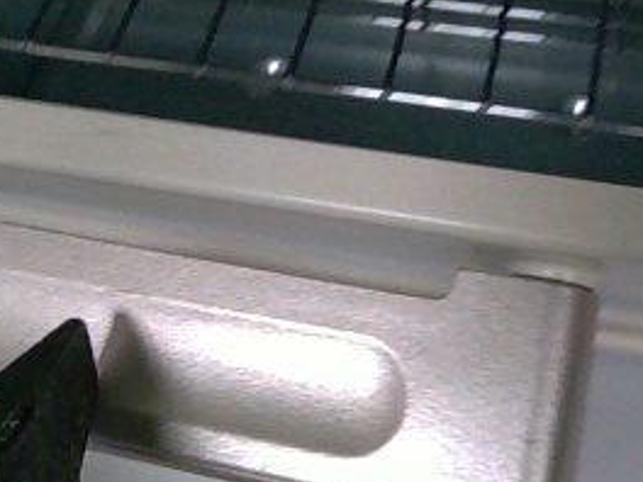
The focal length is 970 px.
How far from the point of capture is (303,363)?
0.110m

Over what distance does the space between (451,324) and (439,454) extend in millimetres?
14

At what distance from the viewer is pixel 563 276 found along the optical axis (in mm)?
109

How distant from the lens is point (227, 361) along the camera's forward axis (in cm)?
11.1

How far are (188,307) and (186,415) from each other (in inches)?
0.48

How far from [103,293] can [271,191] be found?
0.023 meters

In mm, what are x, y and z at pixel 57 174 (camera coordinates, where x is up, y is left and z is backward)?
(8, 32, -120)

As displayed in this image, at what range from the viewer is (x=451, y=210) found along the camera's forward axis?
110mm

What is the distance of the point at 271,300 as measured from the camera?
113mm

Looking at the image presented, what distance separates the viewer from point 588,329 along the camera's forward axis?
0.110 metres

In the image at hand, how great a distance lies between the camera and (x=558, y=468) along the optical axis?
0.101 m

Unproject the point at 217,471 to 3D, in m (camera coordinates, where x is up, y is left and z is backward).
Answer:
(-0.024, 0.011, -0.107)

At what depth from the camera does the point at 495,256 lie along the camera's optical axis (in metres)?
0.112

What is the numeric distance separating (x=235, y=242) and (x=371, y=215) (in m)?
0.021

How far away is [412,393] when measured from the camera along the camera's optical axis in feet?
0.349

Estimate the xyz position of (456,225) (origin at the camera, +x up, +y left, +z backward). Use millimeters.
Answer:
(2, -15, -110)
